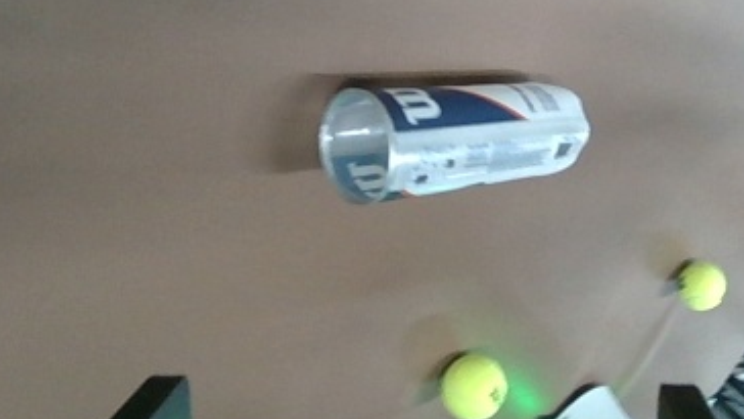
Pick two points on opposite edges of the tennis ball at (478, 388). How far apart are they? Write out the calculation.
Actual size ≈ 6.8 cm
Edge pixels: (442, 388), (507, 388)
Apparent size = 507 - 442 = 65 px
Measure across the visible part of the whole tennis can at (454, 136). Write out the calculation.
Actual size ≈ 6.9 cm
Edge pixels: (453, 87), (456, 189)
Apparent size = √((456 - 453)² + (189 - 87)²) = 102 px
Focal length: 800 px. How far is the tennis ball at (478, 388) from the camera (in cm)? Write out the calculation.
Distance = focal length × actual size / apparent size = 800 × 6.8 / 65 = 83.7 cm
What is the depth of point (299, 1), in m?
0.469
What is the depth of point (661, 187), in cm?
95.5
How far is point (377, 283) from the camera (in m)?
0.673
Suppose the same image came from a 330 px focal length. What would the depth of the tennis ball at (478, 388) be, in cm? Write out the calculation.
Distance = focal length × actual size / apparent size = 330 × 6.8 / 65 = 34.5 cm
